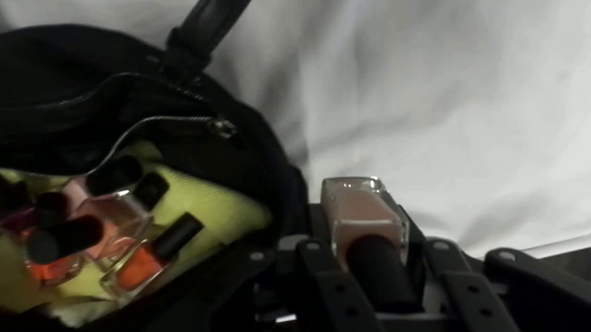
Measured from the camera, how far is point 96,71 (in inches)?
7.56

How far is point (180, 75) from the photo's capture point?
0.558 ft

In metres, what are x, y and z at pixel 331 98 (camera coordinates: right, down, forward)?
(0.025, -0.047, 0.271)

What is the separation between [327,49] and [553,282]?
18.7cm

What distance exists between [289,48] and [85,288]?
23.3 cm

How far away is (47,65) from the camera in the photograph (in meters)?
0.174

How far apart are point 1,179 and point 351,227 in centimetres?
21.6

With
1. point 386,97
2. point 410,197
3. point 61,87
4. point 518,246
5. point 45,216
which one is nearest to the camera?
point 61,87

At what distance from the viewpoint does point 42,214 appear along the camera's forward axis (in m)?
0.232

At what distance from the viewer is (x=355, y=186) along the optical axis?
6.50 inches

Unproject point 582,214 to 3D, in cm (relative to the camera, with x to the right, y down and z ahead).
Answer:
(24.6, 4.2, 33.4)

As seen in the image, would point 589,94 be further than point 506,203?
No

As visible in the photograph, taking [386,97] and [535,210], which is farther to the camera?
[535,210]

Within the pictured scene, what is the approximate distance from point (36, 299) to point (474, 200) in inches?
13.68

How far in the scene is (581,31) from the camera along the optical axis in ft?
0.834

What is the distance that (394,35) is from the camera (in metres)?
0.250

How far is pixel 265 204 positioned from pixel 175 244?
0.076 meters

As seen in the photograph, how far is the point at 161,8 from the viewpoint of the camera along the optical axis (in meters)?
0.236

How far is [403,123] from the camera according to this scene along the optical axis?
0.284 m

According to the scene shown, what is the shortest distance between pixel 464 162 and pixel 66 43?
274 mm

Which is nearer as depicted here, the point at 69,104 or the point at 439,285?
the point at 439,285

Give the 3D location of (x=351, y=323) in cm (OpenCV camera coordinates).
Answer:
(1.2, 3.5, 8.3)

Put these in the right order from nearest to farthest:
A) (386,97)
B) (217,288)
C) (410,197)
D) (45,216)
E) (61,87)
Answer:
(217,288), (61,87), (45,216), (386,97), (410,197)
